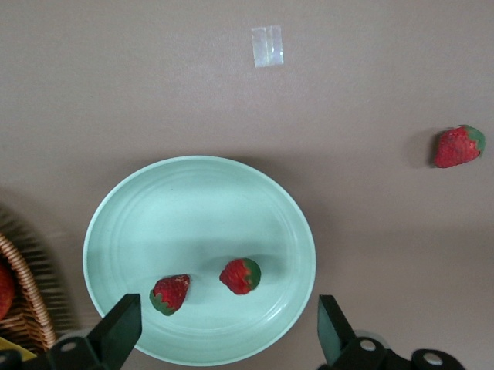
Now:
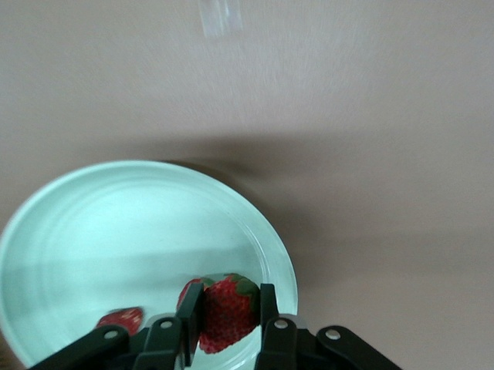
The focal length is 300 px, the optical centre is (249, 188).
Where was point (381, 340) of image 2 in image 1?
[377, 311]
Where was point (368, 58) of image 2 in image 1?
[373, 89]
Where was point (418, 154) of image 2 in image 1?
[408, 161]
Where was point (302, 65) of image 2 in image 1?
[325, 91]
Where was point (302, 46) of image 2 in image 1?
[326, 77]
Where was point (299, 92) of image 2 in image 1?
[322, 111]
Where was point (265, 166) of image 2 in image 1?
[293, 165]
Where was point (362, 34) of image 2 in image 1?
[369, 71]
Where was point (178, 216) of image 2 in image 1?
[224, 202]
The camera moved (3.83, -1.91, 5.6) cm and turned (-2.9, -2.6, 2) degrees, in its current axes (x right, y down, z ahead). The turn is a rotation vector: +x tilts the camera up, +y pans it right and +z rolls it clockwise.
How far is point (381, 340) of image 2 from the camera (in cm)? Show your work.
Match in image 1: (377, 311)
Lens distortion: small
Corrected for the turn = (377, 311) rotated by (2.9, 2.6, -2) degrees = (395, 291)
Disparity in y = 291 - 340 = -49 px
Pixels from centre = 291 - 188 = 103 px
Depth = (focal length × move down - pixels from centre × move ahead) / disparity = (300 × (-1.91) - 103 × 5.6) / (-49) = (-573 - 576.8) / (-49) = -1149.8 / (-49) = 23.5 cm
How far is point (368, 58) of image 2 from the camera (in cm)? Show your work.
Match in image 1: (373, 89)
Lens distortion: small
Corrected for the turn = (373, 89) rotated by (2.9, 2.6, -2) degrees = (388, 65)
Disparity in x = 388 - 368 = 20 px
Pixels from centre = 388 - 249 = 139 px
Depth = (focal length × move right - pixels from centre × move ahead) / disparity = (300 × 3.83 - 139 × 5.6) / 20 = (1149 - 778.4) / 20 = 370.6 / 20 = 18.5 cm
